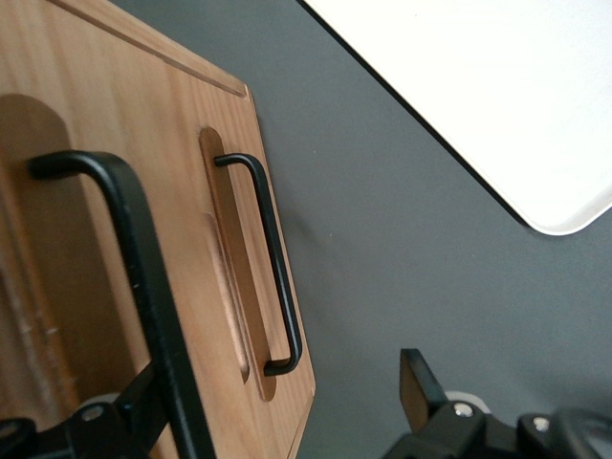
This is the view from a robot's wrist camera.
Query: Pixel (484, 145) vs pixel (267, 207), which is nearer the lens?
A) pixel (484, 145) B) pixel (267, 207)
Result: B
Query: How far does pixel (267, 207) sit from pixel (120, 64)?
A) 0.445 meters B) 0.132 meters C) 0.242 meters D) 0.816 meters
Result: B
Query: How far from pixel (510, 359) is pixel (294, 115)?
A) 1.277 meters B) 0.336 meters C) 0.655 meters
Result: B
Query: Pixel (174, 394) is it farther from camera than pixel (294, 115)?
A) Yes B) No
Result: B
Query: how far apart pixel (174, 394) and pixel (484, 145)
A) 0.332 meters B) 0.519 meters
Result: A
